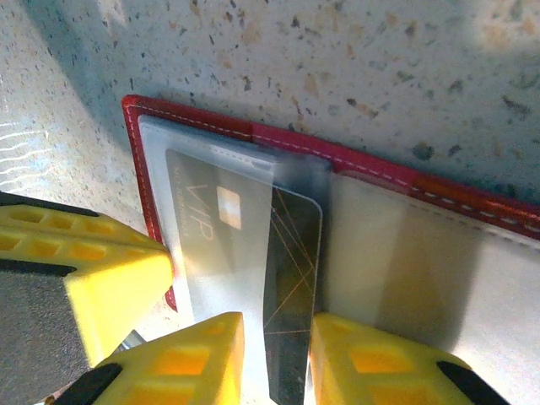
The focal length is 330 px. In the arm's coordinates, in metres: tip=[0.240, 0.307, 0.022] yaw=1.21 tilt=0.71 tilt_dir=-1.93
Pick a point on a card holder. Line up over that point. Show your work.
Card holder: pixel (434, 256)
Spot straight below the gripper: (285, 320)
Offset right in the image ≈ 0.034 m
Offset up in the image ≈ 0.035 m
Image right, in the arm's axes = (cos(yaw), sin(yaw)) = (cos(1.21), sin(1.21)) = (0.353, 0.936)
Image up, in the arm's axes = (-sin(yaw), cos(yaw)) = (-0.936, 0.353)
Move = offset right × image right + offset up × image up = 0.034 × (0.353, 0.936) + 0.035 × (-0.936, 0.353) = (-0.021, 0.044) m
New position = tip + move = (0.240, 0.307) + (-0.021, 0.044) = (0.219, 0.351) m
Length of the move = √((-0.021)² + 0.044²) = 0.049 m
Lined up to begin with (within 0.02 m)? 0.049 ≥ 0.02, so no
